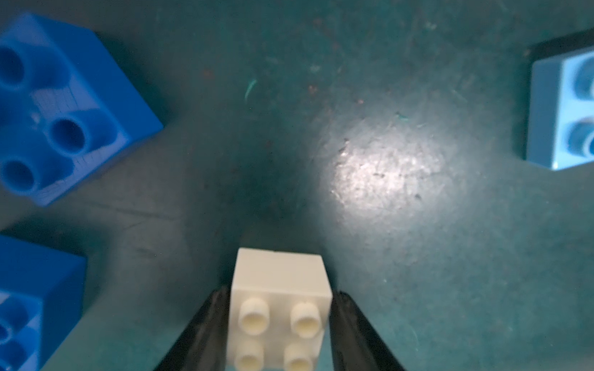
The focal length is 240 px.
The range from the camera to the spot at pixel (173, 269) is 87 mm.
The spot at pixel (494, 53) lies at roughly 73 mm from the camera.
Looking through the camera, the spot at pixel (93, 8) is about 57 mm away.
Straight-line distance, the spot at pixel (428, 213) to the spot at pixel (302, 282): 50 mm.
